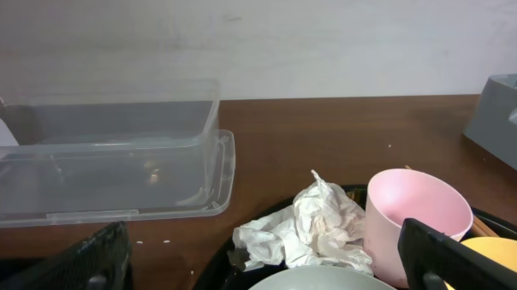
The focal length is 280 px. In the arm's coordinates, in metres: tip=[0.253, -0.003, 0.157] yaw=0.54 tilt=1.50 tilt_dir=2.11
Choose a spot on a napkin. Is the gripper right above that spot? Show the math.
Napkin: at (305, 230)
Where the gripper would land: below the image
Offset right in the image: about 0.035 m
Offset up in the image: about 0.112 m
Image right, in the arm's axes = (cos(yaw), sin(yaw)) = (cos(0.54), sin(0.54)) = (0.858, 0.514)
Image up, in the arm's axes = (-sin(yaw), cos(yaw)) = (-0.514, 0.858)
Move = offset right * image right + offset up * image up = 0.035 * (0.858, 0.514) + 0.112 * (-0.514, 0.858) = (-0.028, 0.114) m
Target = tip + move = (0.253, -0.003) + (-0.028, 0.114) = (0.225, 0.111) m
Length of the move = sqrt((-0.028)^2 + 0.114^2) = 0.117 m
Lined up (within 0.02 m)? 0.117 >= 0.02, so no
